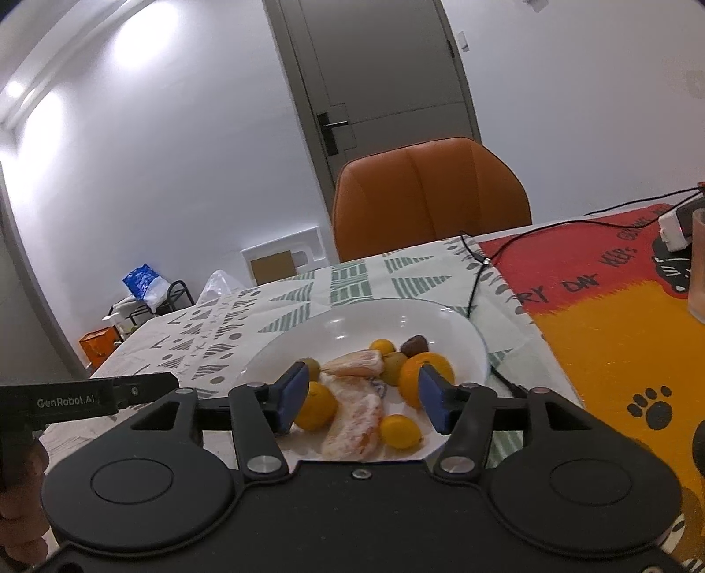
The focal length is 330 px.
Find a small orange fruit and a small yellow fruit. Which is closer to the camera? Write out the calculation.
Small orange fruit: at (407, 386), depth ≈ 22.4 cm
Small yellow fruit: at (400, 432), depth ≈ 19.4 cm
Comparison: 19.4 < 22.4
Closer to the camera: small yellow fruit
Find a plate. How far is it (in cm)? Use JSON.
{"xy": [339, 331], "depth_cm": 32.1}
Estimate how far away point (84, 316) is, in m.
1.94
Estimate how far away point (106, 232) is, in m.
1.70
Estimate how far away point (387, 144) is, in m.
1.55
